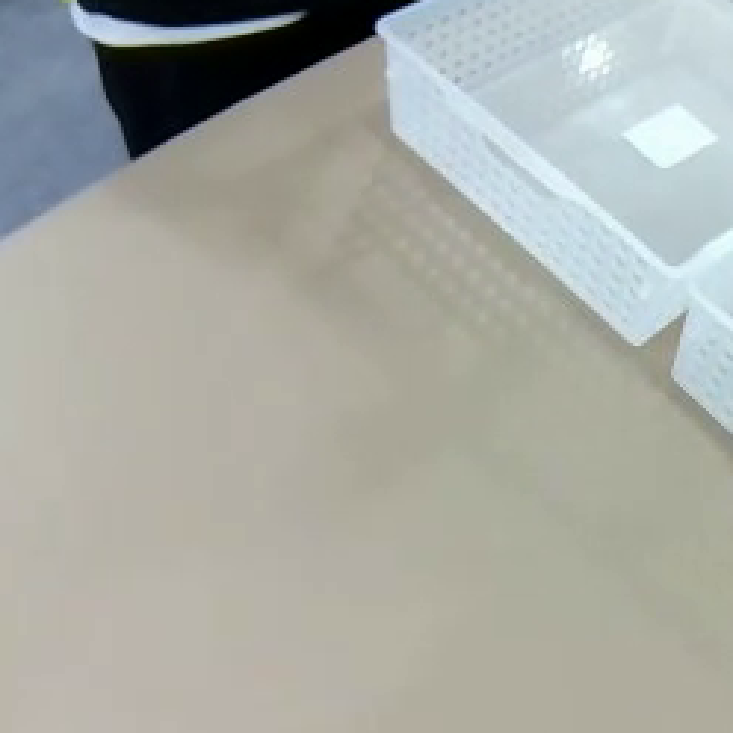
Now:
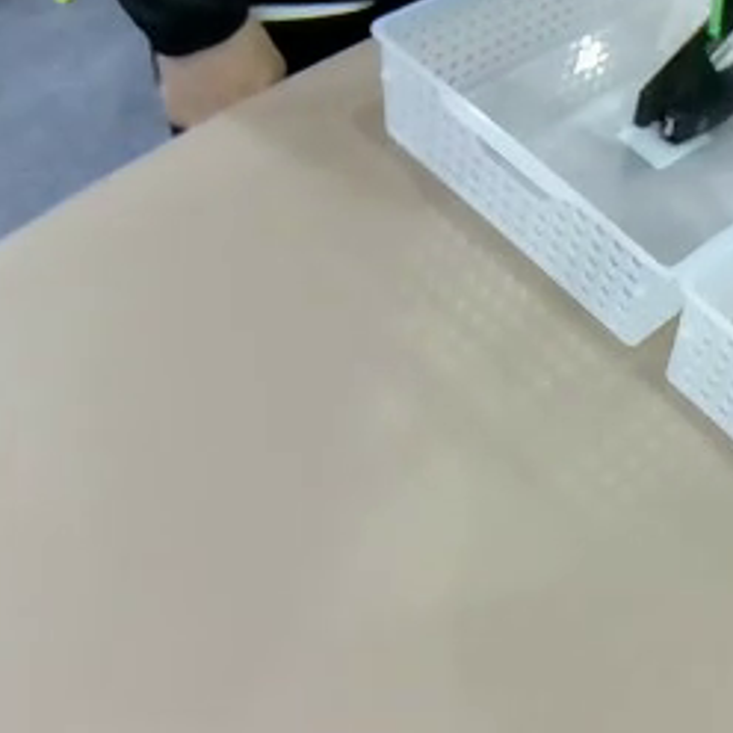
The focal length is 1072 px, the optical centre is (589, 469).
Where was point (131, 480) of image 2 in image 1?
[134, 478]
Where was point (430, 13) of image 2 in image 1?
[435, 11]
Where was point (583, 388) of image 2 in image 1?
[588, 388]
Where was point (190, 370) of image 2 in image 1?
[194, 369]
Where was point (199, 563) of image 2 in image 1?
[202, 561]
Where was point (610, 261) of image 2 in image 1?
[615, 260]
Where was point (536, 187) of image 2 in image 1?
[541, 186]
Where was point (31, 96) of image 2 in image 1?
[35, 94]
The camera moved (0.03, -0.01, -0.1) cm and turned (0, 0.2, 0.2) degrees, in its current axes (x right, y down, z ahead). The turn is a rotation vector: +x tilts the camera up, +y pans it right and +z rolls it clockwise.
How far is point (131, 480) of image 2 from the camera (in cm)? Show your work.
Match in image 1: (134, 478)
Lens distortion: too large to triangulate
Depth by eye ≈ 45.1 cm
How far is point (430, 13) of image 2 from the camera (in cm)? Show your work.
Match in image 1: (435, 11)
Lens distortion: too large to triangulate
Depth by eye ≈ 53.2 cm
